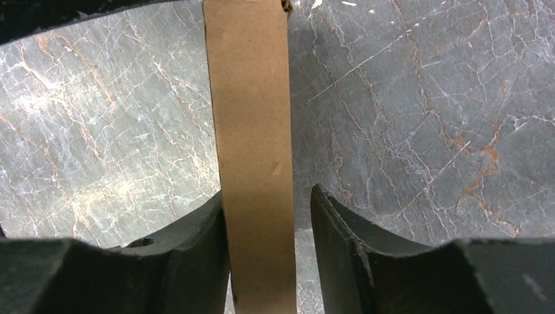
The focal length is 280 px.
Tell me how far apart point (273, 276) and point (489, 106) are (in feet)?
0.47

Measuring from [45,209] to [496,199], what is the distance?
1.128 feet

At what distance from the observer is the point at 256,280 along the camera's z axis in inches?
4.33

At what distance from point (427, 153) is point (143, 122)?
190 millimetres

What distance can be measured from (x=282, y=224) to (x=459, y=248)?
7.6 cm

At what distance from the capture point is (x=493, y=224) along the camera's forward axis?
0.548 feet

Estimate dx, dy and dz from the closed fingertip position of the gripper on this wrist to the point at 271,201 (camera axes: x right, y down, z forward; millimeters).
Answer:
(0, -1, -47)

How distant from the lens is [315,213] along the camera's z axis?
0.12 metres

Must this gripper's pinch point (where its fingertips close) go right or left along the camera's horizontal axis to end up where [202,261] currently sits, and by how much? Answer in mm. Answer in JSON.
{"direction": "left", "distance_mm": 19}

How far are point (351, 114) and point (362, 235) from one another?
10.3 centimetres

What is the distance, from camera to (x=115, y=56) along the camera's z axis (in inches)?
7.65

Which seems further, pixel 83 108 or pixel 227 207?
pixel 83 108

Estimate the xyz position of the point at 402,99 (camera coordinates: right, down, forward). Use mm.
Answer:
(72, -33, 161)

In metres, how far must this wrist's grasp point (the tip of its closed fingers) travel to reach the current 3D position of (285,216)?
0.05

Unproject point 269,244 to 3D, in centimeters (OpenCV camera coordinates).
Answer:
(-0.2, 3.3, 10.7)

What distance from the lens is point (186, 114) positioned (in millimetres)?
194

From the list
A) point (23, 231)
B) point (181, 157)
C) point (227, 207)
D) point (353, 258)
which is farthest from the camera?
point (23, 231)

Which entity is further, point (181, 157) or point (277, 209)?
point (181, 157)

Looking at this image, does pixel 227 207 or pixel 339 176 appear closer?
pixel 227 207

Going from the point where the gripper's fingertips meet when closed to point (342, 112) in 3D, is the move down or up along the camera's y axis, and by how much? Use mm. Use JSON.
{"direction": "up", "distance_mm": 44}

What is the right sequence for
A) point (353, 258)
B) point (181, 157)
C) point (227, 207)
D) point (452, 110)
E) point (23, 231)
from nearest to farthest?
point (353, 258) < point (227, 207) < point (452, 110) < point (181, 157) < point (23, 231)

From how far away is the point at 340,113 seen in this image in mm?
171

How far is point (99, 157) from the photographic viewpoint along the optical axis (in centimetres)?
22.0

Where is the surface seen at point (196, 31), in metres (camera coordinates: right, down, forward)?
(-0.050, -0.080, 0.177)

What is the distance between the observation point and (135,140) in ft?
0.68

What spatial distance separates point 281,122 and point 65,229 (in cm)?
25.5

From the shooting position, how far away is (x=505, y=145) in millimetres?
155
